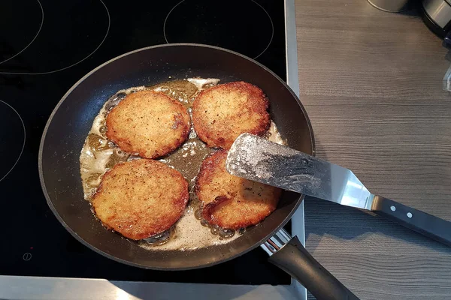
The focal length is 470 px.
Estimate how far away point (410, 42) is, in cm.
66.3
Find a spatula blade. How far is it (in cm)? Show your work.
Position in the image: (295, 171)
Edges: (230, 150), (373, 198)
Size in the image = sqrt((373 - 230)^2 + (198 - 150)^2) = 151 px
True size: about 15.6 cm
Depth = focal length * true size / size in the image = 470 * 15.6 / 151 = 48.6 cm
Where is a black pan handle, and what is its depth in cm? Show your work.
Position in the image: (304, 268)
Edges: (269, 239), (358, 299)
Size in the image = sqrt((358 - 269)^2 + (299 - 239)^2) = 107 px
True size: about 10.3 cm
Depth = focal length * true size / size in the image = 470 * 10.3 / 107 = 45.2 cm
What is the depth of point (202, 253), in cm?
51.5
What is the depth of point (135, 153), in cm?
57.7
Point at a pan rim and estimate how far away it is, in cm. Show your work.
Position in the image: (143, 265)
Edges: (40, 180), (313, 142)
Size in the image = sqrt((313 - 40)^2 + (180 - 142)^2) = 276 px
True size: about 27.7 cm
Depth = focal length * true size / size in the image = 470 * 27.7 / 276 = 47.2 cm
